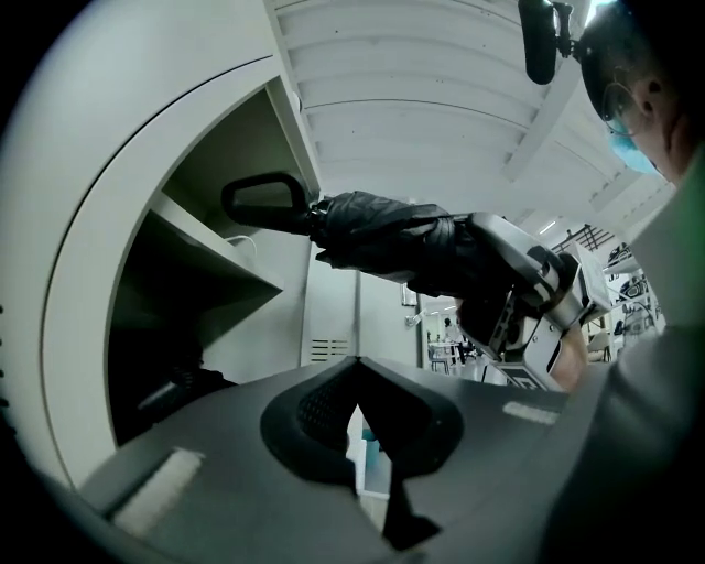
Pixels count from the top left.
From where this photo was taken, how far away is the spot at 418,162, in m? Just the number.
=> 1.210
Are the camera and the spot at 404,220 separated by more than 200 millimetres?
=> No.
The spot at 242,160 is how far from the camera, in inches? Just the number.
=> 9.5
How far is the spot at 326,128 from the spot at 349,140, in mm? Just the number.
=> 202
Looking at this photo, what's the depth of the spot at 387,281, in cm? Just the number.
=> 34.9
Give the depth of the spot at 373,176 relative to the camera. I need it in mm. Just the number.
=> 1233
